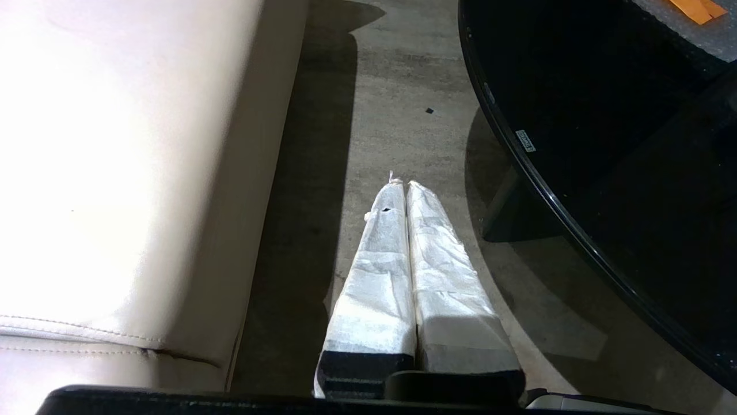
Input: Let me know the depth of the beige sofa at (x=114, y=173). (in inches)
Output: 12.1
Input: Is the camera more than 89 in away from point (x=364, y=64)?
Output: No
Input: dist the beige sofa at (x=114, y=173) to point (x=373, y=18) in inches?
Output: 38.6
Input: Let me know the depth of point (x=668, y=114). (in inches)
Output: 15.7
Input: Is point (x=285, y=193) less than 60 in from the camera?
Output: Yes
Input: What distance is point (x=373, y=18) from the camera at in inches?
Output: 43.1
Input: depth from camera for point (x=582, y=207)
(in inches)
Output: 13.1
Input: Please report the distance between the lens and point (x=136, y=193). (in inches)
Output: 11.9
